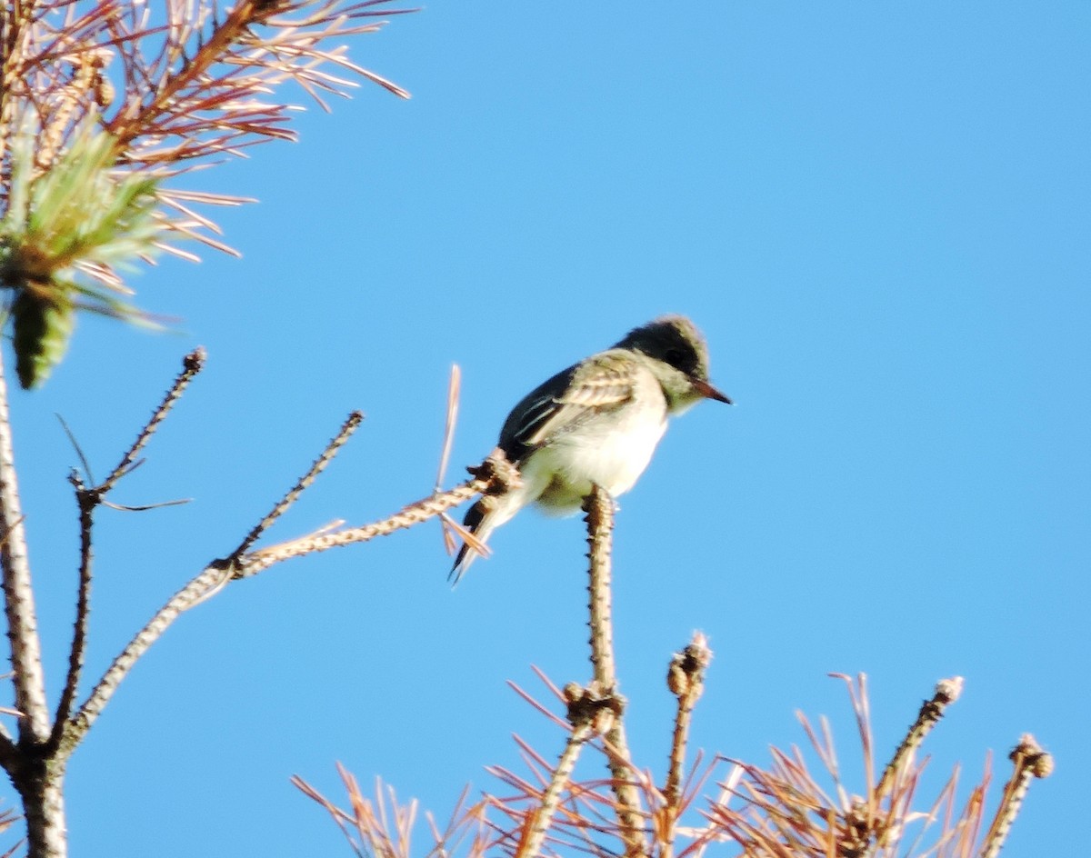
A grasp on the perched bird near (595,424) requires a jaw opening of about 0.047m.
